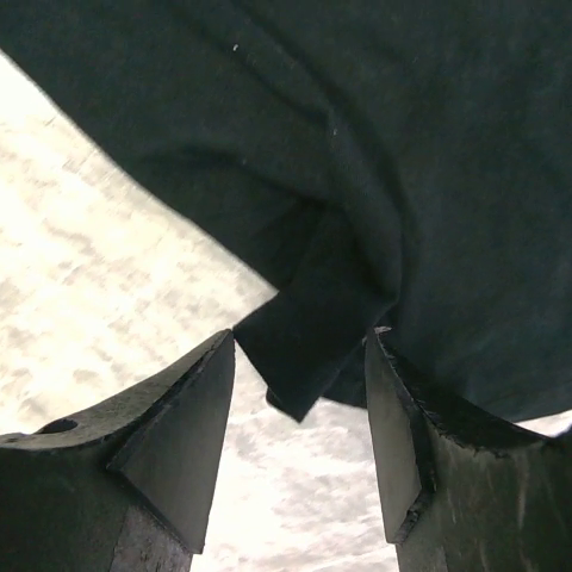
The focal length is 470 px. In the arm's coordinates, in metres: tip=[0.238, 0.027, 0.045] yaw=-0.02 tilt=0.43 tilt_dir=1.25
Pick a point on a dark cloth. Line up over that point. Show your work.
Dark cloth: at (452, 173)
Spot straight below the gripper: (290, 299)
Gap right in the image ≈ 0.059 m
Gap up in the image ≈ 0.043 m
Image right, in the arm's axes = (cos(yaw), sin(yaw)) = (cos(-0.02), sin(-0.02)) = (1.000, -0.020)
Image up, in the arm's axes = (-sin(yaw), cos(yaw)) = (0.020, 1.000)
Move = gap right * image right + gap up * image up = 0.059 * (1.000, -0.020) + 0.043 * (0.020, 1.000) = (0.060, 0.042) m
Target = tip + move = (0.238, 0.027) + (0.060, 0.042) = (0.298, 0.069) m
Length of the move = sqrt(0.060^2 + 0.042^2) = 0.073 m
Lined up before moving (within 0.02 m)? 0.073 >= 0.02, so no
